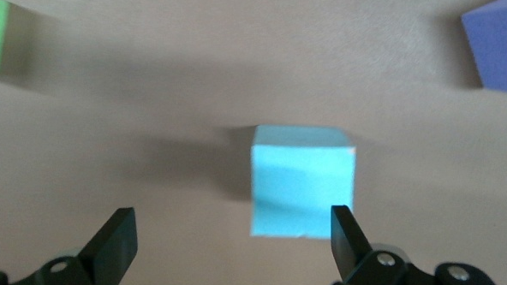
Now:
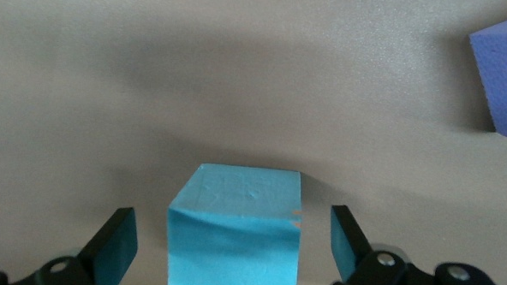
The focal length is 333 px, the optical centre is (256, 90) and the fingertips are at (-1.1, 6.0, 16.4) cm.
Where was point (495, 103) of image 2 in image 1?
[482, 65]
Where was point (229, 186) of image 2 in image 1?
[290, 134]
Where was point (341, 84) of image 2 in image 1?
[365, 57]
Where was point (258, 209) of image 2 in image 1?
[321, 143]
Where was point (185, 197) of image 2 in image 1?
[263, 141]
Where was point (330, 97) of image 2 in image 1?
[356, 69]
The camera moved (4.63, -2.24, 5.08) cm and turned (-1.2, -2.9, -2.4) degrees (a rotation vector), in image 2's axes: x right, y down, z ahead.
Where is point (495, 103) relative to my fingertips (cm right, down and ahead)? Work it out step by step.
In image 1: (482, 65)
Lens distortion: small
Without the rotation = (482, 65) rotated by (1.2, 2.9, 2.4) degrees = (509, 67)
Parallax in y = 67 − 103 = -36 px
Pixels from centre = 67 − 90 = -23 px
Depth = (focal length × move down − pixels from centre × move ahead) ÷ parallax = (333 × (-2.24) − (-23) × 5.08) ÷ (-36) = (-745.92 − (-116.84)) ÷ (-36) = -629.08 ÷ (-36) = 17.5 cm
Right of the camera = (x − centre x) × depth ÷ focal length = (495 − 256) × 17.5 ÷ 333 = 12.6 cm
Down from the camera = (y − centre y) × depth ÷ focal length = (103 − 90) × 17.5 ÷ 333 = 0.7 cm
From the fingertips = (right, down, depth) − fingertips = (12.6, 0.7, 17.5) − (-1.1, 6.0, 16.4) = (13.7, -5.3, 1.1) cm
Between the fingers? no
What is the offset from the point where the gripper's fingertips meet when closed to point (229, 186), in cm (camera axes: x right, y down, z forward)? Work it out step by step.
In image 1: (290, 134)
Lens distortion: small
Without the rotation = (290, 134) rotated by (1.2, 2.9, 2.4) degrees = (305, 129)
Parallax in x = 305 − 229 = 76 px
Pixels from centre = 305 − 256 = 49 px
Depth = (focal length × move right − pixels from centre × move ahead) ÷ parallax = (333 × 4.63 − 49 × 5.08) ÷ 76 = (1541.79 − 248.92) ÷ 76 = 1292.87 ÷ 76 = 17.0 cm
Right of the camera = (x − centre x) × depth ÷ focal length = (229 − 256) × 17.0 ÷ 333 = -1.4 cm
Down from the camera = (y − centre y) × depth ÷ focal length = (186 − 90) × 17.0 ÷ 333 = 4.9 cm
From the fingertips = (right, down, depth) − fingertips = (-1.4, 4.9, 17.0) − (-1.1, 6.0, 16.4) = (-0.3, -1.1, 0.6) cm
Between the fingers? maybe
